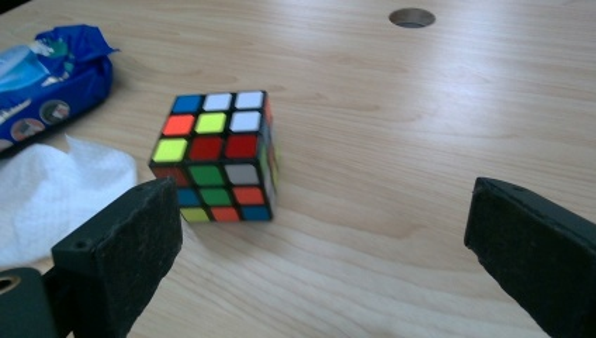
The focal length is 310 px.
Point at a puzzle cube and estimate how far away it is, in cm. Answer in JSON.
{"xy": [214, 151], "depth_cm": 15.6}
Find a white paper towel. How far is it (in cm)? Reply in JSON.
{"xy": [58, 186], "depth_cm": 19.7}
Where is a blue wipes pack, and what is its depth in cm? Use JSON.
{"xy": [56, 68], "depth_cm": 26.5}
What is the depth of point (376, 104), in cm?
24.8
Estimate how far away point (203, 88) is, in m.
0.283
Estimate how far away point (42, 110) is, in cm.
23.4
